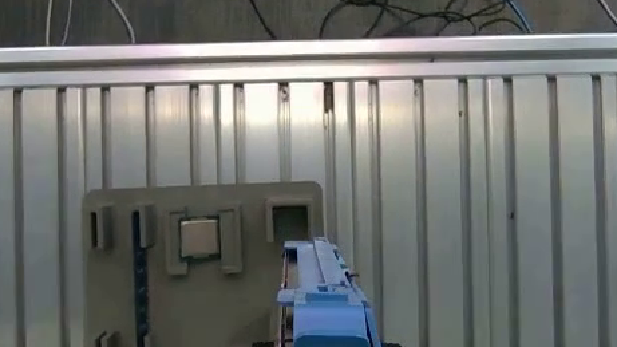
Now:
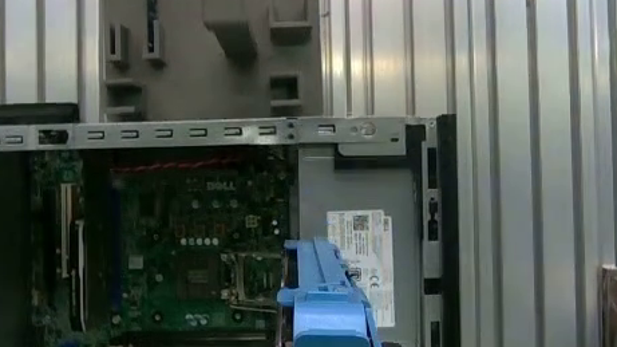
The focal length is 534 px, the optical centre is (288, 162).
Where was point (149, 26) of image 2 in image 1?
[138, 343]
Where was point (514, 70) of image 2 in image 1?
out of view
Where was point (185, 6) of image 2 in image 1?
[178, 308]
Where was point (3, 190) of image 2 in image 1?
out of view
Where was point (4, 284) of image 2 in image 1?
out of view
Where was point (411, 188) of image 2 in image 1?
out of view
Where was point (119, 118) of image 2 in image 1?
out of view
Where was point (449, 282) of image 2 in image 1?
out of view
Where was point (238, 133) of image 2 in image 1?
out of view
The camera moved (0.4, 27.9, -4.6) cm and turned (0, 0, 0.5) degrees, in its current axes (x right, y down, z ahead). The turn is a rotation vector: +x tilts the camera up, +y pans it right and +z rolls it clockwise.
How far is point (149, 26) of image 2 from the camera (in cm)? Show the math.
In image 1: (138, 343)
Lens distortion: small
With the camera's turn undone = (138, 343) rotated by (0, 0, -0.5) degrees = (140, 344)
Parallax in y = 344 - 26 = 318 px
Pixels from centre = 344 - 162 = 182 px
Depth = (focal length * move down - pixels from centre * move ahead) / parallax = (534 * 27.9 - 182 * (-4.6)) / 318 = (14898.6 - (-837.2)) / 318 = 15735.8 / 318 = 49.5 cm
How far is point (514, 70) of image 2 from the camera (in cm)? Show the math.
In image 1: out of view, so can't triangulate
Depth: about 51.5 cm
